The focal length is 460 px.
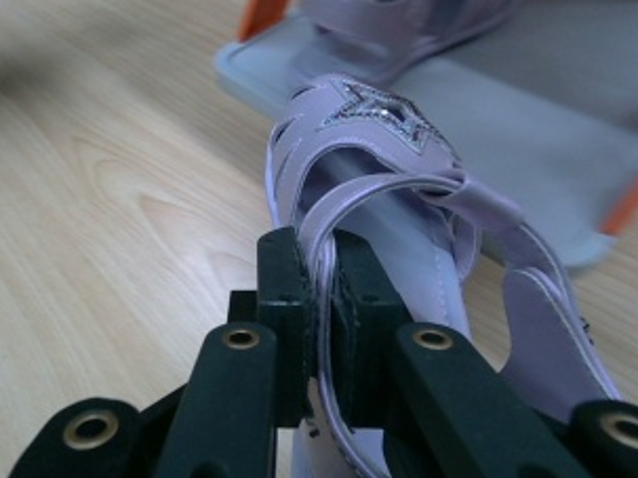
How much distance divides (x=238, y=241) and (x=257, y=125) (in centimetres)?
8.4

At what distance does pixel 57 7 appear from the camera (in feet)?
1.190

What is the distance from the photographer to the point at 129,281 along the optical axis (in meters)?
0.201

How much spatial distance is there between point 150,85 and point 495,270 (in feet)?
0.771

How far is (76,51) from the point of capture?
0.320m

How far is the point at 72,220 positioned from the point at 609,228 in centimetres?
24.5

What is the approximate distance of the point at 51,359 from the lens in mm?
178

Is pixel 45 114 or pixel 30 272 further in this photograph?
pixel 45 114

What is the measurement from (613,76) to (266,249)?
0.262 metres

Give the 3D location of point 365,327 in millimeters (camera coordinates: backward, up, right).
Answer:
(-77, -15, 7)

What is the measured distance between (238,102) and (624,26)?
0.791 ft

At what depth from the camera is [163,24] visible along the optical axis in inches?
13.33

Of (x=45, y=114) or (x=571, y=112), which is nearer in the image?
(x=571, y=112)

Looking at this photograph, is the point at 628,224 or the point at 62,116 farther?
the point at 62,116

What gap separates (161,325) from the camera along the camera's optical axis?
18.7cm

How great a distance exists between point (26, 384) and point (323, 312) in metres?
0.151

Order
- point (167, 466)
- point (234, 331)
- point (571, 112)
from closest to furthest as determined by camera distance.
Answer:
1. point (167, 466)
2. point (234, 331)
3. point (571, 112)

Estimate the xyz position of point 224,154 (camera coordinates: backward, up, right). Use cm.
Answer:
(-25.0, 4.7, -5.3)

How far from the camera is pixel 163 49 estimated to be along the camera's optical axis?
1.040 ft

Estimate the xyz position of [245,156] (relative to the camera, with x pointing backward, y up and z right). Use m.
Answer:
(-0.248, 0.045, -0.041)

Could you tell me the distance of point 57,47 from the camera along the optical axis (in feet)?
1.065

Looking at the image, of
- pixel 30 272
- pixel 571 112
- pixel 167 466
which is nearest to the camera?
pixel 167 466

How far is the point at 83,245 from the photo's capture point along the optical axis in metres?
0.213
